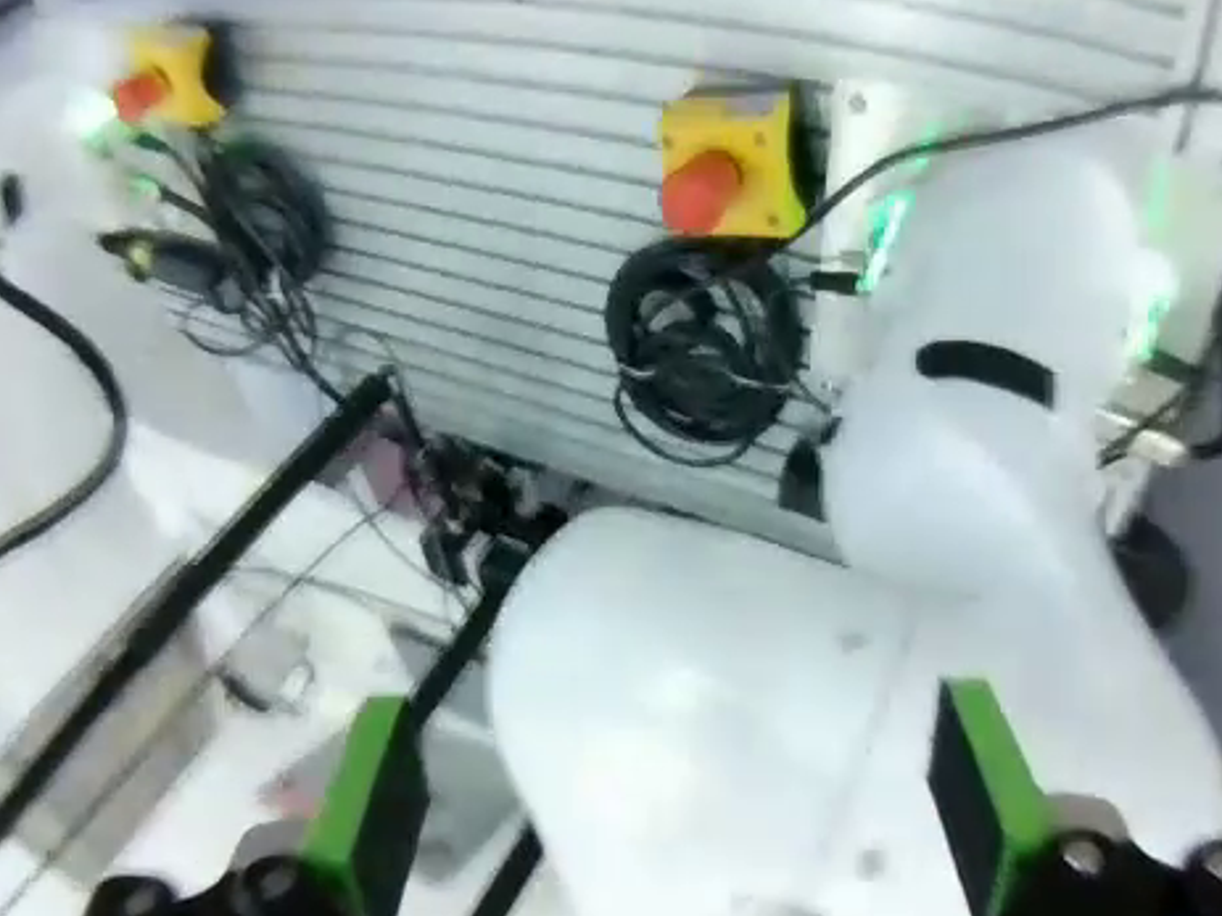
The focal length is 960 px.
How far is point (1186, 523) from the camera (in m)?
1.507
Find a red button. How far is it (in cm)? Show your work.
Pixel: (700, 191)
Edge pixels: (661, 192), (737, 192)
Size in pixels = 737 − 661 = 76 px
True size ≈ 4.1 cm
Depth = focal length × true size / size in pixels = 960 × 4.1 / 76 = 51.8 cm
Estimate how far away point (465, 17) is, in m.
0.597
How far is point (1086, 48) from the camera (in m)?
0.443
